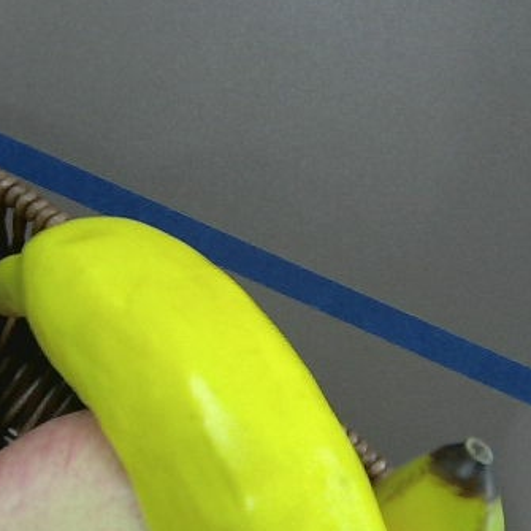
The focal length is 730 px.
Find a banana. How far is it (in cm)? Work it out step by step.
Pixel: (251, 485)
Opposite edges: (137, 500), (322, 394)
Apparent span = √((322 - 137)² + (500 - 394)²) = 213 px
Actual span ≈ 4.0 cm
Depth = focal length × actual span / apparent span = 730 × 4.0 / 213 = 13.7 cm
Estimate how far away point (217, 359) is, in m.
0.134
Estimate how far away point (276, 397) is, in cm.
13.3
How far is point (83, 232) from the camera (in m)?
0.152
